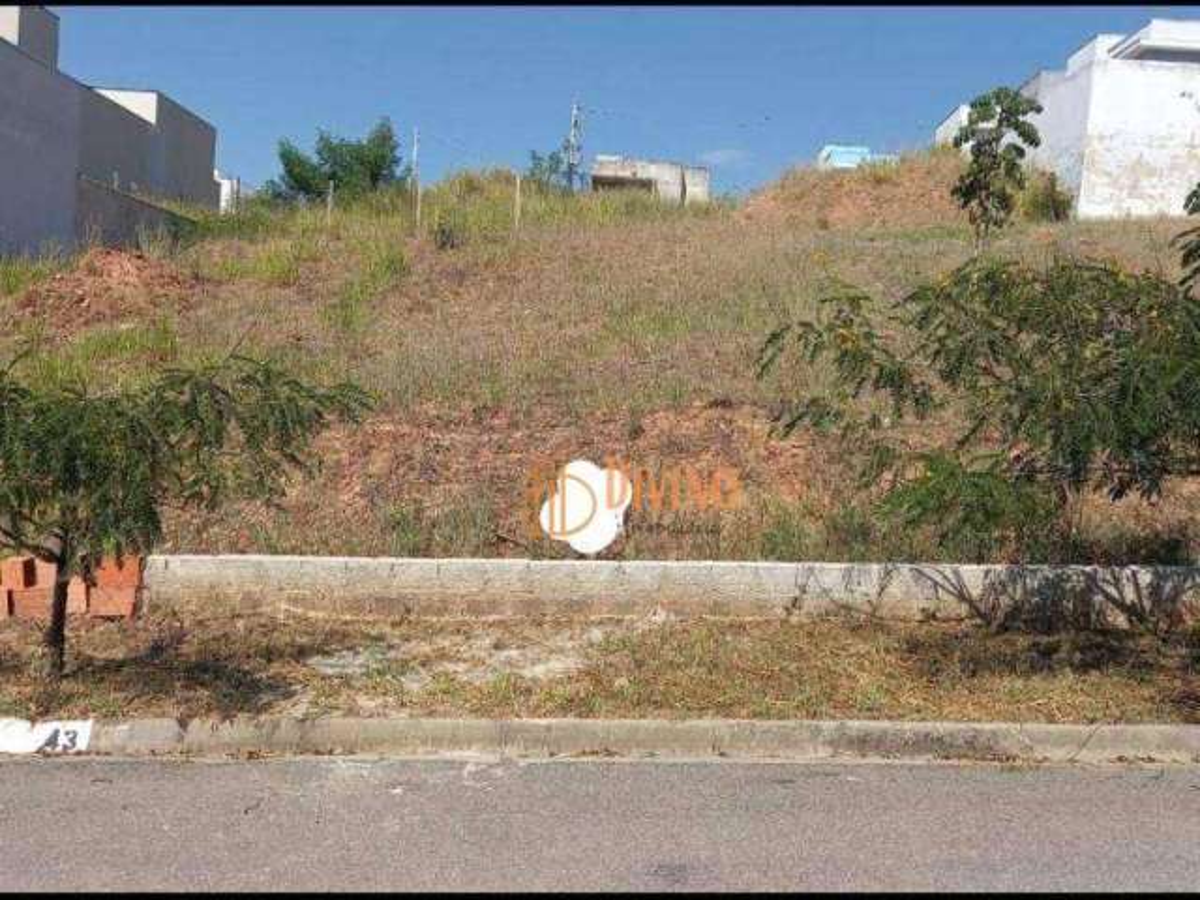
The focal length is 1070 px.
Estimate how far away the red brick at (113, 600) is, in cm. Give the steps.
Endpoints: (89, 602), (137, 602)
Real size ~ 30.8 cm
Apparent size = 137 - 89 = 48 px
Depth = focal length * real size / apparent size = 1070 * 30.8 / 48 = 686.6 cm
